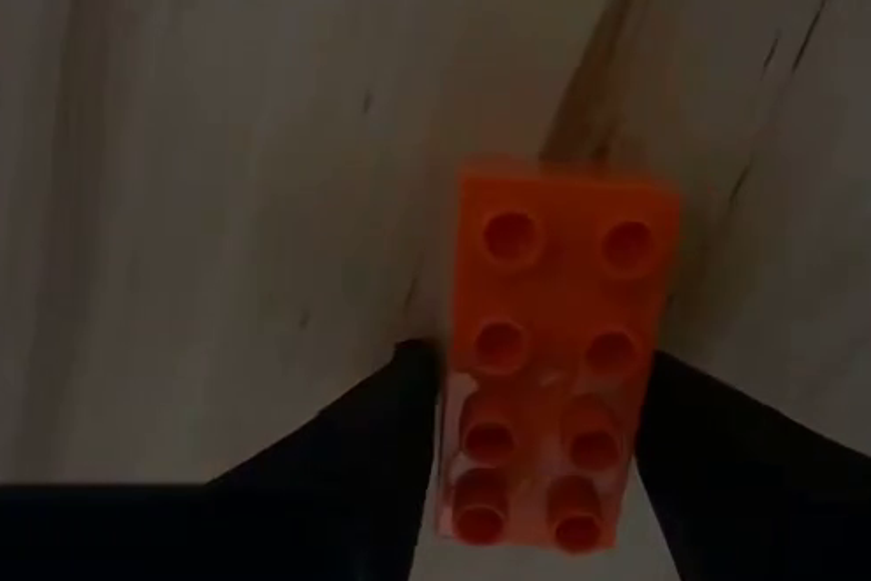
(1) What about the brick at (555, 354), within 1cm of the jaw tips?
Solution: No.
